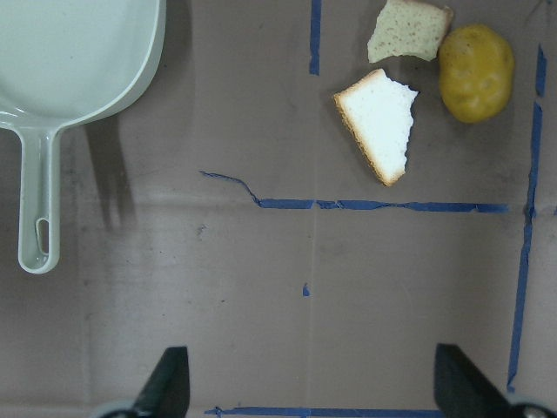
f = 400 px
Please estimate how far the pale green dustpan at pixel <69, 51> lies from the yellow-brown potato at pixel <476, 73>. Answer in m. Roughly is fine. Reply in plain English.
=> The Euclidean distance from the pale green dustpan at pixel <69, 51> to the yellow-brown potato at pixel <476, 73> measures 0.40 metres.
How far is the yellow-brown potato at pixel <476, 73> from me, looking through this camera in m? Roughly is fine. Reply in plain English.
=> Measured from the camera, the yellow-brown potato at pixel <476, 73> is 0.38 metres away.
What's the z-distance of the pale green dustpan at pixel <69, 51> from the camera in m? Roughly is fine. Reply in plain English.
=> The pale green dustpan at pixel <69, 51> has a depth from the camera of 0.41 metres.
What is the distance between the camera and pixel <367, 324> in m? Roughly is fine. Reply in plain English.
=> From the viewpoint of this photo, pixel <367, 324> is 0.45 metres away.
